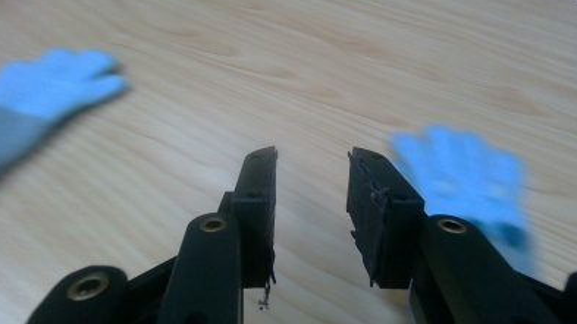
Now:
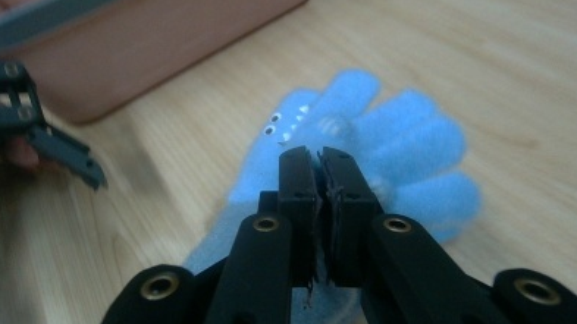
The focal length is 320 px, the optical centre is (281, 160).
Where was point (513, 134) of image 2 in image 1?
[184, 30]
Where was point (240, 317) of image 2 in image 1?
on the gripper
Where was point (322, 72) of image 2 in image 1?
[41, 9]
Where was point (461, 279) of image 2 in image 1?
on the gripper
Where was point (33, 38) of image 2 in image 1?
out of view
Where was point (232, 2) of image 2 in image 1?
out of view
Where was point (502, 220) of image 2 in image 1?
[163, 79]
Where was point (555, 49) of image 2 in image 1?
out of view
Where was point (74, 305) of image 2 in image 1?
out of view
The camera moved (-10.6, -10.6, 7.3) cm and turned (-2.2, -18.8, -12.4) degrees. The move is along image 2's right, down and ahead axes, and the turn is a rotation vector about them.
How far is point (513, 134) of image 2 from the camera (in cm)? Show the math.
Match in image 1: (184, 30)
Lens distortion: small
Corrected for the turn = (184, 30) rotated by (2.2, 18.8, 12.4) degrees = (321, 13)
Parallax in x = 321 - 513 = -192 px
Pixels from centre = 321 - 281 = 40 px
Depth = (focal length · move right - pixels from centre · move ahead) / parallax = (320 · (-10.6) - 40 · 7.3) / (-192) = (-3392 - 292) / (-192) = -3684 / (-192) = 19.2 cm
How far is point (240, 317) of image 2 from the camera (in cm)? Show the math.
Match in image 1: it moves with the camera, so can't triangulate
Depth by eye ≈ 4.8 cm
